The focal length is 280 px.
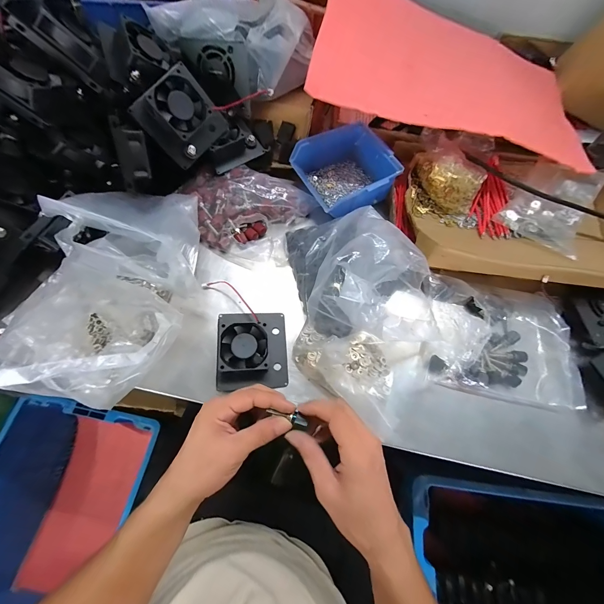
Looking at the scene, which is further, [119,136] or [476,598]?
[476,598]

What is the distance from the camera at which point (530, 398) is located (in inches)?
14.15

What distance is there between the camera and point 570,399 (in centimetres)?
35.0

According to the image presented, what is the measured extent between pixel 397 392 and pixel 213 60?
537mm

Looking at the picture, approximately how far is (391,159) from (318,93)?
13.8 cm

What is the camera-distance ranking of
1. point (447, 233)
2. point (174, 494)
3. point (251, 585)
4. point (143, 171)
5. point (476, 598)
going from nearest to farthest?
point (174, 494), point (251, 585), point (143, 171), point (447, 233), point (476, 598)

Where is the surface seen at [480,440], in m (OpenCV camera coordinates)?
(0.216, 0.168, 0.343)

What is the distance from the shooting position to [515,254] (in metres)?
0.41

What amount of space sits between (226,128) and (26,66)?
8.69 inches

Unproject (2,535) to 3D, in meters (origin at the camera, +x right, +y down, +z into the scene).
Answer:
(-0.869, 0.678, 0.820)

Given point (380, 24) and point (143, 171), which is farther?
point (380, 24)

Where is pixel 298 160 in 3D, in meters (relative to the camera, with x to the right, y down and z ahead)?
(-0.005, -0.228, 0.456)

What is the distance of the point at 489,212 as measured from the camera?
1.467 ft

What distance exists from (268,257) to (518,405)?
38.1 cm

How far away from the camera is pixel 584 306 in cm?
39.9

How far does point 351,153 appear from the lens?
1.620 ft

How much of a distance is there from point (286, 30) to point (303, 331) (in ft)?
1.24

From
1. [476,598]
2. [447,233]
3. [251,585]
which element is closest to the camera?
[251,585]

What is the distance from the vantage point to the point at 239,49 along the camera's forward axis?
392 millimetres

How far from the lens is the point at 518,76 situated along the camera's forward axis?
0.49 metres

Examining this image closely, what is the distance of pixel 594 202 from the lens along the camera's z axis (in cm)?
46.5

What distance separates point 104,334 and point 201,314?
0.12 meters

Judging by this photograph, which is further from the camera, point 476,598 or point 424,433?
point 476,598
